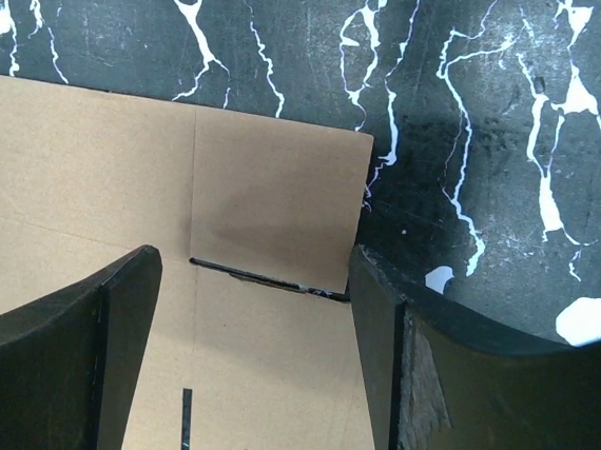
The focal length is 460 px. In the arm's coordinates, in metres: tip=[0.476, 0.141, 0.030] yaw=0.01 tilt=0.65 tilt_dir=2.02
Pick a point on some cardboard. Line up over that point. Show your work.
Cardboard: pixel (5, 178)
Spot straight below the gripper: (263, 241)
Error right in the image ≈ -0.111 m
Error up in the image ≈ 0.015 m
Image right, in the arm's axes = (cos(yaw), sin(yaw)) = (cos(0.01), sin(0.01)) = (1.000, 0.010)
Image up, in the arm's axes = (-sin(yaw), cos(yaw)) = (-0.010, 1.000)
Move = error right × image right + error up × image up = -0.111 × (1.000, 0.010) + 0.015 × (-0.010, 1.000) = (-0.111, 0.014) m
Goal = tip + move = (0.476, 0.141) + (-0.111, 0.014) = (0.365, 0.155) m
Distance to move = √((-0.111)² + 0.014²) = 0.112 m
Lined up before moving (within 0.02 m)? 0.112 ≥ 0.02, so no
